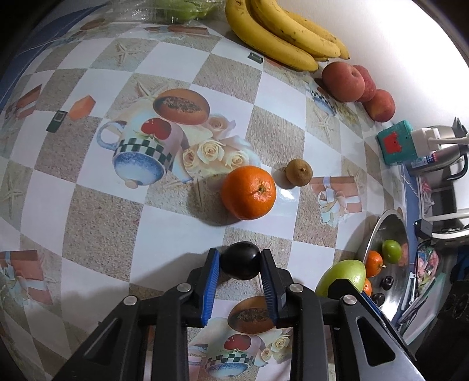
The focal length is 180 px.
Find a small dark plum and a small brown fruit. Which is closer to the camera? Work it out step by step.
Small dark plum: at (240, 261), depth ~ 11.4 cm
Small brown fruit: at (299, 172), depth ~ 14.8 cm
Comparison: 11.4 < 14.8
Closer to the camera: small dark plum
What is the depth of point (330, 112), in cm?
20.9
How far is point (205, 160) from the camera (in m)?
0.14
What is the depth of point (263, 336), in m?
0.14
